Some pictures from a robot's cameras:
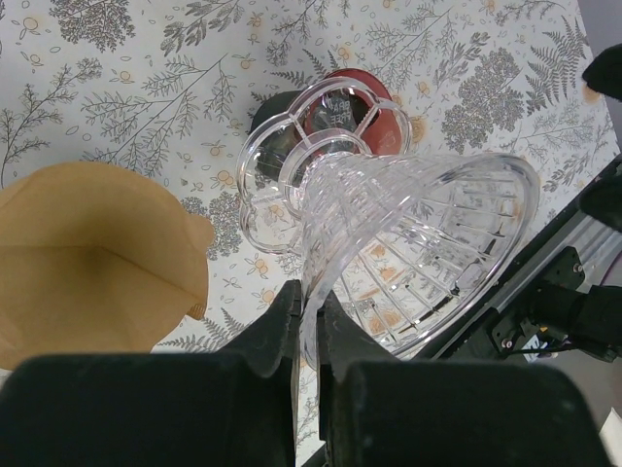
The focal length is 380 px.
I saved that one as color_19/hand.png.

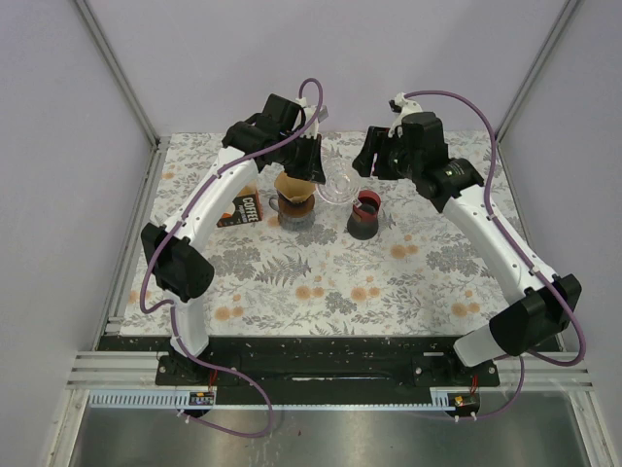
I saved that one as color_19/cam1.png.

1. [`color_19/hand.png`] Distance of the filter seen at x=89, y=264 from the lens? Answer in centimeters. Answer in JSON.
{"result_cm": 23.4}
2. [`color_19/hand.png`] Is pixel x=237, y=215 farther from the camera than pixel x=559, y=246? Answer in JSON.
{"result": false}
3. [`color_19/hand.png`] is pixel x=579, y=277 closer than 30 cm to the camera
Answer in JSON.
{"result": false}
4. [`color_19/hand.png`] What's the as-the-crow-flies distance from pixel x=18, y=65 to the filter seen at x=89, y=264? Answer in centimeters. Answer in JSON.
{"result_cm": 18.8}
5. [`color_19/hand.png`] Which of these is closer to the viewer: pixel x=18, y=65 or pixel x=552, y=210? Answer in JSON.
{"result": "pixel x=18, y=65"}
